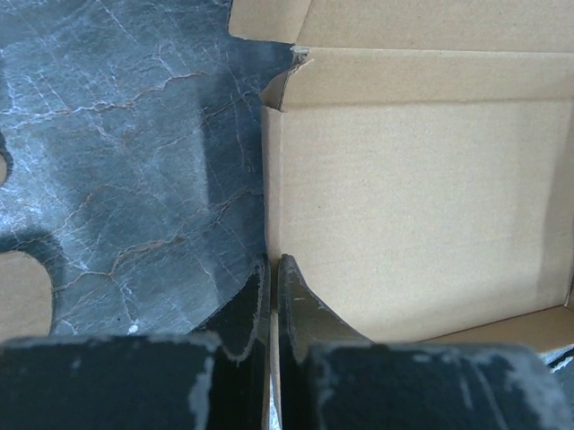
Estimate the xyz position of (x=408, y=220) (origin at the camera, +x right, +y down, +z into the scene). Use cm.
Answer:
(6.0, 0.3, 19.2)

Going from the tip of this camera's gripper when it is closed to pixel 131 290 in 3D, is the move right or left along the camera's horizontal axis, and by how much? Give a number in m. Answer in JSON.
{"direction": "left", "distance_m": 0.057}

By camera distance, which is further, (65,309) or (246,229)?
(246,229)

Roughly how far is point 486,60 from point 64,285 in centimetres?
18.9

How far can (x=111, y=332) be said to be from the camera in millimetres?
150

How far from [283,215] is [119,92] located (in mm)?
78

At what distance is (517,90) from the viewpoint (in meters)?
0.189

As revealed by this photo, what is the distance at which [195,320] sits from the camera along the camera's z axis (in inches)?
6.52

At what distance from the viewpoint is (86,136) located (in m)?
0.133

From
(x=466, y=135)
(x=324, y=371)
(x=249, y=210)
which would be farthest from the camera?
(x=466, y=135)

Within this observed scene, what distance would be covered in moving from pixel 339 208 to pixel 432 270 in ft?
0.234

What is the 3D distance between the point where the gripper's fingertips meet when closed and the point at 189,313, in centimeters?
4.6

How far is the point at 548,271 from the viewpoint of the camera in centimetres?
24.5

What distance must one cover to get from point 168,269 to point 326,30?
0.106 meters

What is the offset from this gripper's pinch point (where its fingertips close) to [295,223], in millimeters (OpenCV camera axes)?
(8, -15, 19)

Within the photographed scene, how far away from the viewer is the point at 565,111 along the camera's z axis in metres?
0.214

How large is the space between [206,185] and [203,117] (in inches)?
1.05

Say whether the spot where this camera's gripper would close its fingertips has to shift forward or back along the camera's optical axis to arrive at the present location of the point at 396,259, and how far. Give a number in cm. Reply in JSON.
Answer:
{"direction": "forward", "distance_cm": 4.6}

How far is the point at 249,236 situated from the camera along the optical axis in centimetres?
16.9

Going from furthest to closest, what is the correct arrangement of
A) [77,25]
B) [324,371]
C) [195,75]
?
[195,75], [77,25], [324,371]

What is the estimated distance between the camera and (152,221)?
149 mm

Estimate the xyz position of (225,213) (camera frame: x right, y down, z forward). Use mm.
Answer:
(-26, -1, 162)

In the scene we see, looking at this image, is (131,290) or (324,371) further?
(131,290)

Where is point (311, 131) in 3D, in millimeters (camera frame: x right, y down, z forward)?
(10, -34, 160)

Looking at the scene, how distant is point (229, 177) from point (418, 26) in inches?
3.53

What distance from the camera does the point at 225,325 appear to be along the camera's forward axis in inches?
3.25

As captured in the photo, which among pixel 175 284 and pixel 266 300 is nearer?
pixel 266 300
